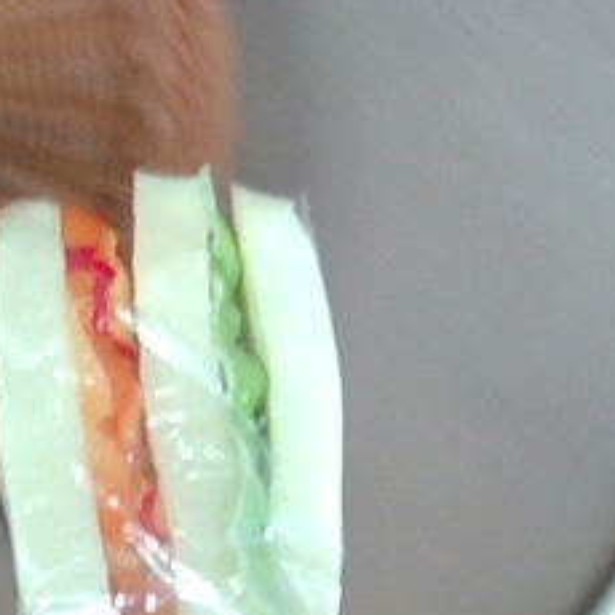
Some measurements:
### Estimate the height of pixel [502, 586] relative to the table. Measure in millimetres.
around 0 millimetres

